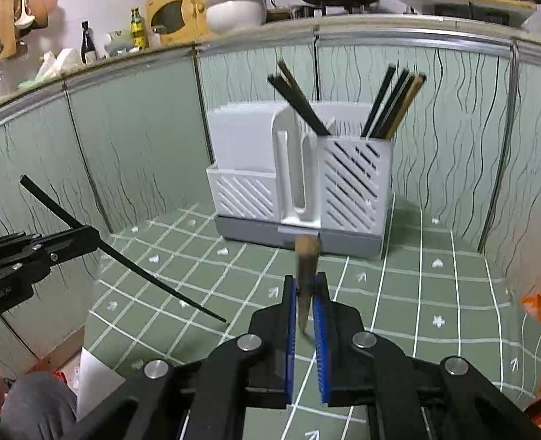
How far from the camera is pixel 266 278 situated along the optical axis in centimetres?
36.6

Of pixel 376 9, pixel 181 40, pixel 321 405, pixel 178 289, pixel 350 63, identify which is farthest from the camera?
pixel 181 40

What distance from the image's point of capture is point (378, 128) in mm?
274

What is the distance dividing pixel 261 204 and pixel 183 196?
69.3 cm

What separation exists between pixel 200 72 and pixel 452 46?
2.479ft

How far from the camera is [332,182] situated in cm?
33.3

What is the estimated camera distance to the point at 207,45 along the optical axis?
2.656 feet

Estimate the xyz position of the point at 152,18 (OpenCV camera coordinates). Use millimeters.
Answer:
(-591, -942, 1098)

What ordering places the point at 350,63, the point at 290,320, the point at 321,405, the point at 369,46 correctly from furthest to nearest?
the point at 350,63
the point at 369,46
the point at 321,405
the point at 290,320

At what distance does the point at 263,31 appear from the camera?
0.670 m

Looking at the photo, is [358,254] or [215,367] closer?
[215,367]

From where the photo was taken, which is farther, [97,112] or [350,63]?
[97,112]

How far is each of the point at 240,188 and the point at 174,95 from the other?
25.51 inches

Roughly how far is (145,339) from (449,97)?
2.165ft

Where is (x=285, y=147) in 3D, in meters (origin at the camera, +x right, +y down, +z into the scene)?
(0.017, -0.084, 0.338)

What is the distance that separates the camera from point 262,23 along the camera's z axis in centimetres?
76.2

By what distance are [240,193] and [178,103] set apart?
25.57 inches

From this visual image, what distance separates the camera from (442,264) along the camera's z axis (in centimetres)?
33.9

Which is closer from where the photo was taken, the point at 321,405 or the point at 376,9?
the point at 321,405

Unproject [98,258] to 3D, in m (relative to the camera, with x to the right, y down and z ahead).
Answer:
(-0.524, 0.116, 0.790)

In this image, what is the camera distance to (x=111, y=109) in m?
0.709

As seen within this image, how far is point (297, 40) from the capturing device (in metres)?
0.629

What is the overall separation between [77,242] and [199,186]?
35.59 inches
